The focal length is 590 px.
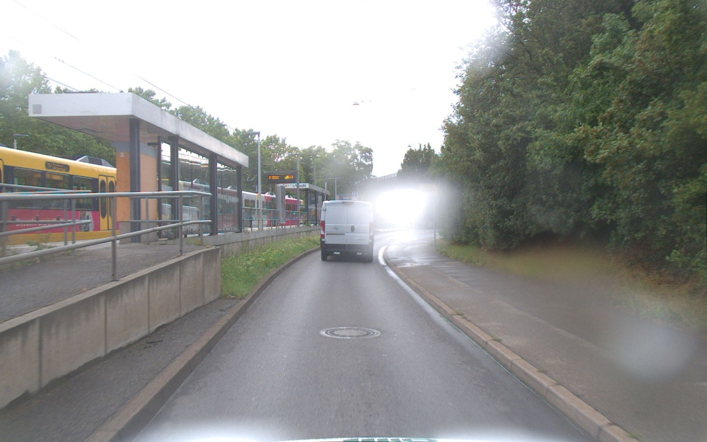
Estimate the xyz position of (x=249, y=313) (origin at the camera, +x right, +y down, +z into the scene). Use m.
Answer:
(-1.81, 1.50, 9.81)

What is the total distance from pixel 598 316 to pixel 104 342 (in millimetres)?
6524

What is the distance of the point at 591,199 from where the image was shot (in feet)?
45.6

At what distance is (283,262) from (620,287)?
34.6 ft

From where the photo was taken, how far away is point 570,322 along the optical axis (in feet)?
26.3

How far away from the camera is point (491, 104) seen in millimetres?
18140

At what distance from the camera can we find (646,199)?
11860 mm

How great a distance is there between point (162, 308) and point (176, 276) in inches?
26.5

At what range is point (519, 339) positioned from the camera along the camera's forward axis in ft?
23.4

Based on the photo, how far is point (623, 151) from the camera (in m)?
8.70

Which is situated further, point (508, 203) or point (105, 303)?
point (508, 203)

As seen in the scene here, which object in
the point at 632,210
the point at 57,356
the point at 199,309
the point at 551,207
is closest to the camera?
the point at 57,356

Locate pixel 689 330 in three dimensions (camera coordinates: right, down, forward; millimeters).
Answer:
(4059, 1319, 7301)

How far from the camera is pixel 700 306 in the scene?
8466mm

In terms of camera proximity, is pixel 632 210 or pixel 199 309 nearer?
pixel 199 309

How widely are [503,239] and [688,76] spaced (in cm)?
983

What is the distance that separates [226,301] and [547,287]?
6197mm

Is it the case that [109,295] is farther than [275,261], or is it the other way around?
[275,261]

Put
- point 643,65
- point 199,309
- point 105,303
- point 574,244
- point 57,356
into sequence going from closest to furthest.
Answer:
point 57,356, point 105,303, point 199,309, point 643,65, point 574,244

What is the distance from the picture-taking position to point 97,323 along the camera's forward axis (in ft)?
18.3

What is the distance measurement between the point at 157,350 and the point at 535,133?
358 inches

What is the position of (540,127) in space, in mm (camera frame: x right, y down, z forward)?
(4463, -2116, 14644)

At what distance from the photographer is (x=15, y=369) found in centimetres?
420
